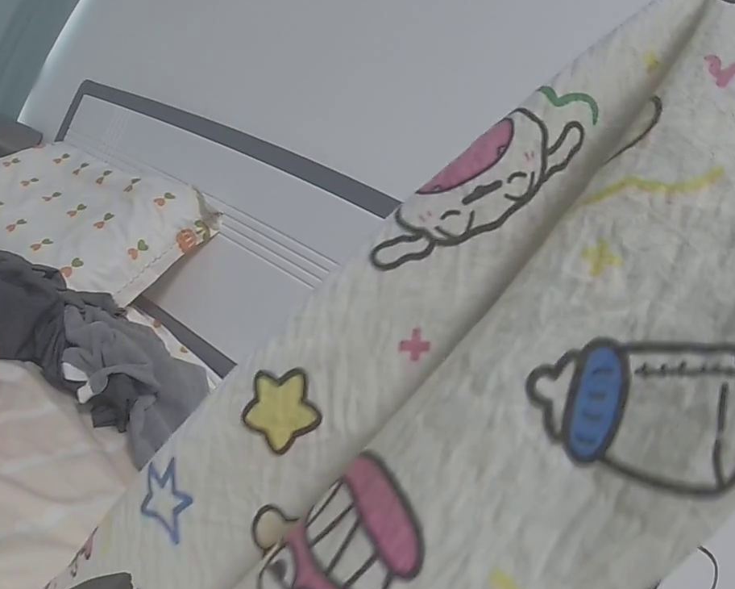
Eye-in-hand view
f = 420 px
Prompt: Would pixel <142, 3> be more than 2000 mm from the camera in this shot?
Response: Nope

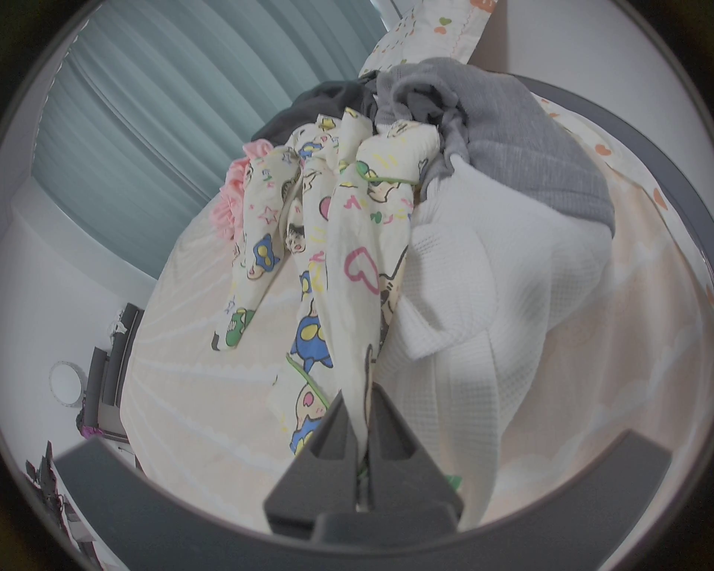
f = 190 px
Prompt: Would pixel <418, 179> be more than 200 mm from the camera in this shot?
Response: Nope

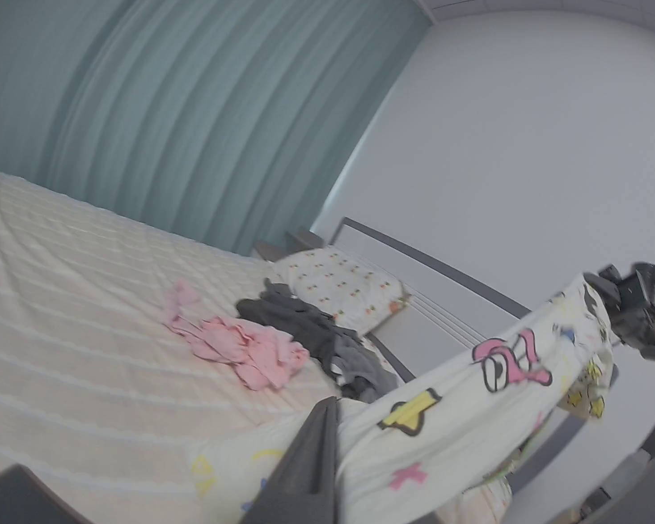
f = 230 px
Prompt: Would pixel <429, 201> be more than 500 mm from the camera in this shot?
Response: Yep

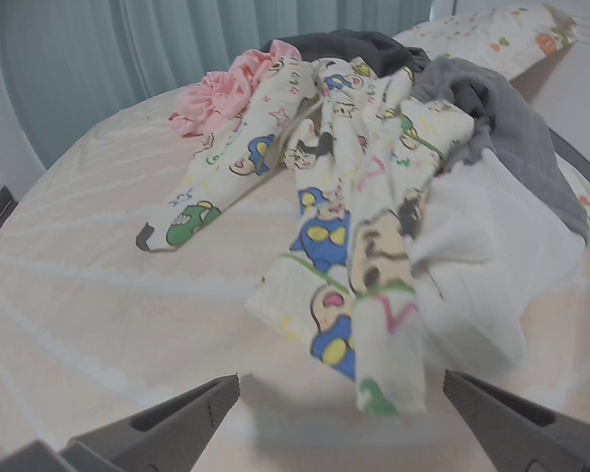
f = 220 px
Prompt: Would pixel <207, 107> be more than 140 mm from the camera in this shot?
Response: Yep

